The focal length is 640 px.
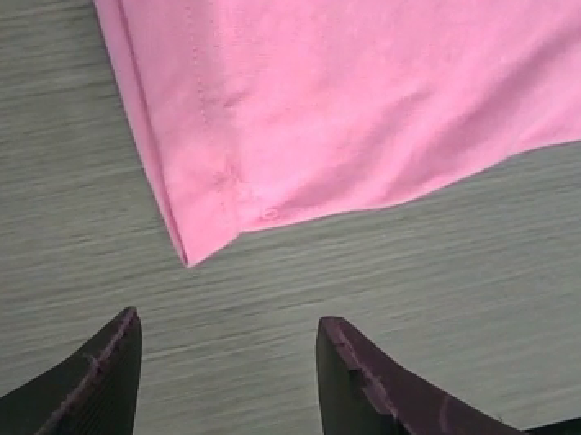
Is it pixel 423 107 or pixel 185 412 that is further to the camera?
pixel 185 412

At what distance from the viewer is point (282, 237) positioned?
21.9 centimetres

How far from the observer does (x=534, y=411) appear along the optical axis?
330mm

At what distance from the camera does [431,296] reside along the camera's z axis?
256 millimetres

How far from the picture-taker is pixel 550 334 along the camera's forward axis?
0.960ft

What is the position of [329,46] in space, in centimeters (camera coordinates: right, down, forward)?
(1.1, -4.7, 18.1)

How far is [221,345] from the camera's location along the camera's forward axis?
0.244 metres

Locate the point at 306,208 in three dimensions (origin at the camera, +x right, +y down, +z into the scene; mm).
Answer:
(5, -3, 206)

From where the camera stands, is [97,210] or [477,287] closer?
[97,210]

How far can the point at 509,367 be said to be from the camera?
0.986 ft

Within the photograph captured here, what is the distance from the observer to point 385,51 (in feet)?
0.611

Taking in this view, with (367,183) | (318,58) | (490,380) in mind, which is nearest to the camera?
(318,58)

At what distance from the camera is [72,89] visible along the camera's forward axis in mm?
169

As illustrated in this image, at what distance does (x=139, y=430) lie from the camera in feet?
0.863

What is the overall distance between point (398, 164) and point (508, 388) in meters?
0.160

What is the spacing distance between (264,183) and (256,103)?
0.027 m

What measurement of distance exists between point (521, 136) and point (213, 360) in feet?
0.450

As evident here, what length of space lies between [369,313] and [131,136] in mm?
120

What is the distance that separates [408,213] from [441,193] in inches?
0.50

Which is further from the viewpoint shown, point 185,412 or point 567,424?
point 567,424

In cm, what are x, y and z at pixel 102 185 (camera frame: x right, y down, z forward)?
(-5.6, -0.9, 18.9)

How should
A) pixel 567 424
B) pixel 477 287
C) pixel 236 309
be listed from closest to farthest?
pixel 236 309
pixel 477 287
pixel 567 424

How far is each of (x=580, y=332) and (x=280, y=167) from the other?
181 millimetres
